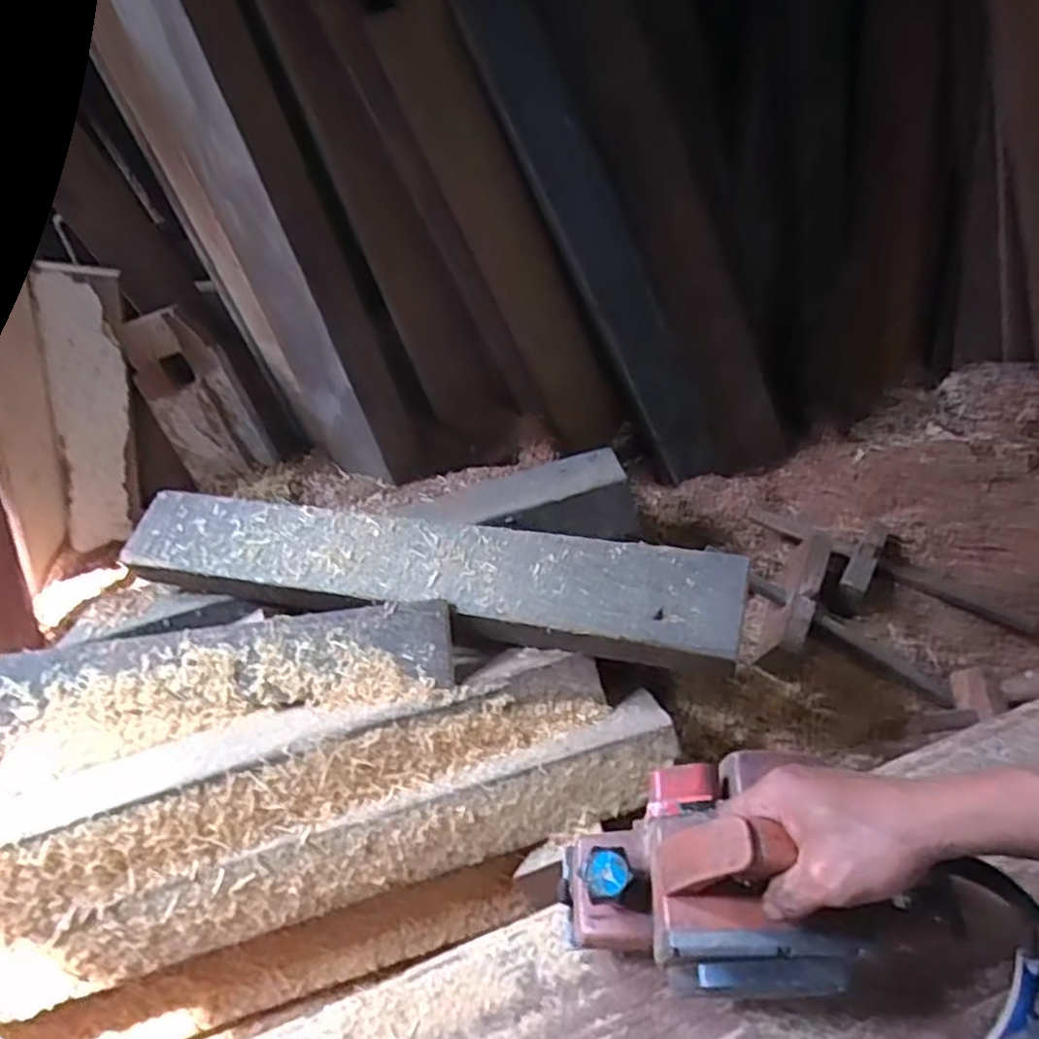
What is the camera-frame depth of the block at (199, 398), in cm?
108.2
